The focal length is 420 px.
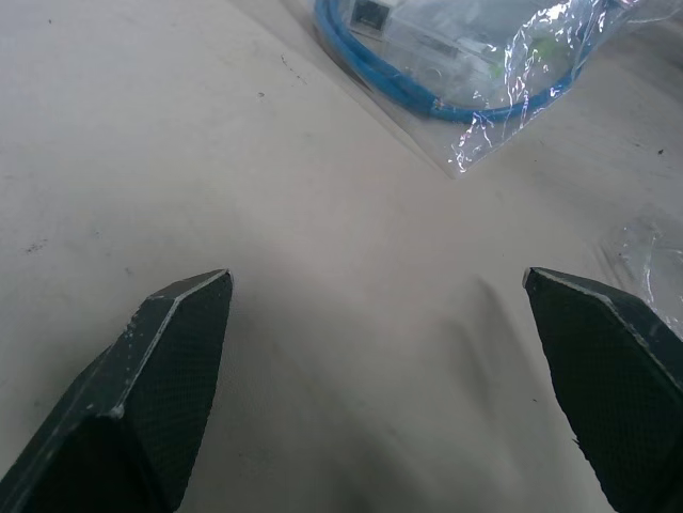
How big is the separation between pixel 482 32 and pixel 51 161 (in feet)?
0.553

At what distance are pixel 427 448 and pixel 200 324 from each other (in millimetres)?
56

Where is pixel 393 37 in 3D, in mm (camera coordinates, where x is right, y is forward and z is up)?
(21, 168, 89)

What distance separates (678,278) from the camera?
0.126 meters

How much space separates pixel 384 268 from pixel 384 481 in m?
0.051

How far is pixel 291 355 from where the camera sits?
99 millimetres

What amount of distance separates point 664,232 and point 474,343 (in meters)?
0.083

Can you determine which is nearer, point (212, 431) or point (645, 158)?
point (212, 431)

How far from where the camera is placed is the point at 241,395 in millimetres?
91

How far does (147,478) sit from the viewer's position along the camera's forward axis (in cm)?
6.2

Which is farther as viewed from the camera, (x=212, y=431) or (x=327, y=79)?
(x=327, y=79)

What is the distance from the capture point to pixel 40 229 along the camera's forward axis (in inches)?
4.13

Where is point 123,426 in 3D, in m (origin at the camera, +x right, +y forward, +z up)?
(-0.030, 0.057, -0.023)

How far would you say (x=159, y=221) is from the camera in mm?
110

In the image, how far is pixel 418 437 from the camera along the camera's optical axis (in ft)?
0.308

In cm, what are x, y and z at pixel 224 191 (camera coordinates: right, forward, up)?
(-3.2, 11.9, 1.9)

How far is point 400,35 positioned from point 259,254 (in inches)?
4.58

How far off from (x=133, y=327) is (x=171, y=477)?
2.5 cm

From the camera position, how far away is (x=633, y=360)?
0.064m

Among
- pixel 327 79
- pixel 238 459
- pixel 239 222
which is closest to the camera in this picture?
pixel 238 459

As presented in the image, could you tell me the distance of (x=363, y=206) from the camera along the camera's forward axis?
125 mm

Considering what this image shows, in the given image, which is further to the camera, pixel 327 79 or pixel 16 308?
pixel 327 79

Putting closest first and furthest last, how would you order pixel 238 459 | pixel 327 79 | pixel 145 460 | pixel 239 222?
pixel 145 460
pixel 238 459
pixel 239 222
pixel 327 79
